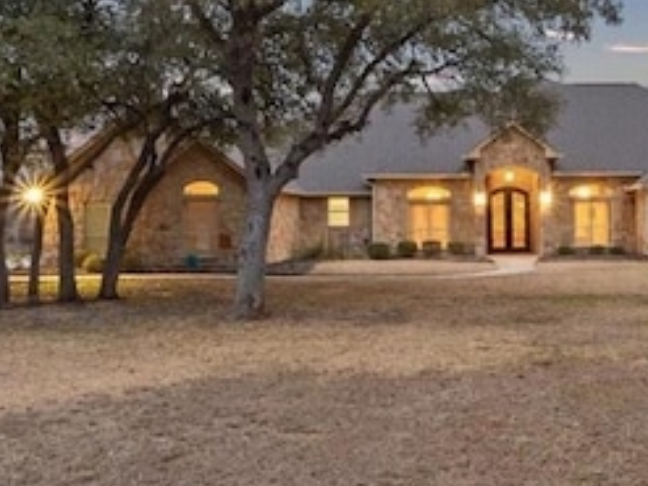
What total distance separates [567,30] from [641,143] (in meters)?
17.0

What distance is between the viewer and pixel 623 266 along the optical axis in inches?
1003

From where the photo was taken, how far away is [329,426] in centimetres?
763

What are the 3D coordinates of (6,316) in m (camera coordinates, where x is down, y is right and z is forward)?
(1.15, -5.04, 16.91)

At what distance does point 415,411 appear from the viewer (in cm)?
800

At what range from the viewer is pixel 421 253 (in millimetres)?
30508

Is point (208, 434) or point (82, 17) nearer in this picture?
point (208, 434)

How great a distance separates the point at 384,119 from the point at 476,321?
2072 cm

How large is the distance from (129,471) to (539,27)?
11.1 m

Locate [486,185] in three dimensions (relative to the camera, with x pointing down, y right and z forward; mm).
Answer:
(-1821, 5144, 30360)

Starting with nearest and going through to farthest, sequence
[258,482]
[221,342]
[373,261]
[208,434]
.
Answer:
1. [258,482]
2. [208,434]
3. [221,342]
4. [373,261]

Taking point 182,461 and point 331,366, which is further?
point 331,366

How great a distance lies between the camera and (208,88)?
18.0 metres

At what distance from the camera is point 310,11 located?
16.4 metres

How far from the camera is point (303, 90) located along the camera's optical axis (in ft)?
62.8

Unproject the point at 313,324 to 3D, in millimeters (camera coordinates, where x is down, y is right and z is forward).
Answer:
(1175, -112, 14581)

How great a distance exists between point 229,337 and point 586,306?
19.8 ft

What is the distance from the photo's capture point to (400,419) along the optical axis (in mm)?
7759

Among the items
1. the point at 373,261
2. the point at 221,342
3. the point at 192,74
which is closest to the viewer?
the point at 221,342

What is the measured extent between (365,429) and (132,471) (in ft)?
5.68

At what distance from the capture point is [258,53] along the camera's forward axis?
17.7 meters

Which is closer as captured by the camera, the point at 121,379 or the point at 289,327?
the point at 121,379

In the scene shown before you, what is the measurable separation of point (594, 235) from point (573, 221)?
0.80m
